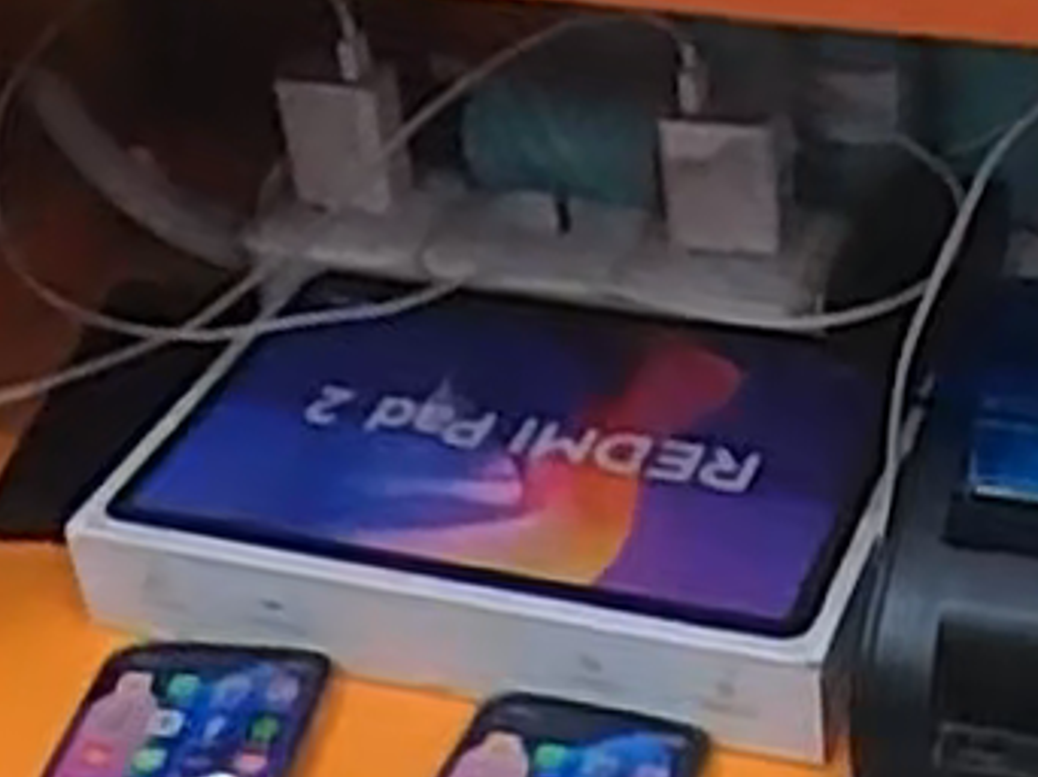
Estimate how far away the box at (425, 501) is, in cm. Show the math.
Edge pixels: (66, 527), (836, 680)
Physical size ≈ 27.7 cm
Size in the image = √((836 − 66)² + (680 − 527)²) = 785 px
Focal length ≈ 2170 px
Distance from the camera = focal length × physical size / size in the image = 2170 × 27.7 / 785 = 76.6 cm
